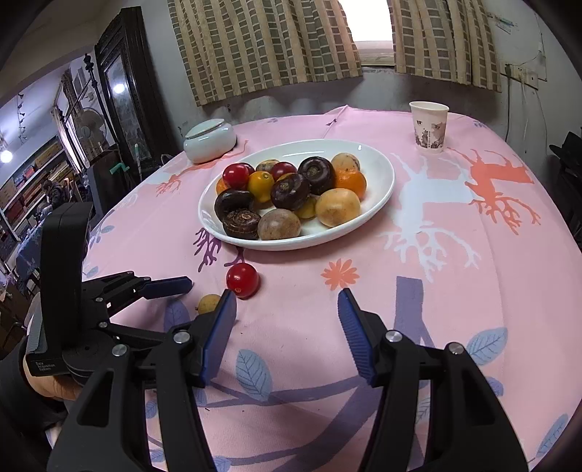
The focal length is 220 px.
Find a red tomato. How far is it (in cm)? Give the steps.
Pixel: (243, 279)
Endpoints: (230, 268), (255, 291)
Apparent size = √((255 - 230)² + (291 - 268)²) = 34 px
Actual size ≈ 3.0 cm
Distance from the camera = focal length × actual size / apparent size = 220 × 3.0 / 34 = 19.4 cm
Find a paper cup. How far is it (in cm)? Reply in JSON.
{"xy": [429, 115], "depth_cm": 25.9}
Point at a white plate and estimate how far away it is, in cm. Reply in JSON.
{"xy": [377, 167], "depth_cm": 26.7}
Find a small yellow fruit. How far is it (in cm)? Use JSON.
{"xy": [209, 302], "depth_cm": 17.1}
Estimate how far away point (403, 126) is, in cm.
39.1
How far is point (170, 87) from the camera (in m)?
1.088
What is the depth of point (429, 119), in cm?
26.4
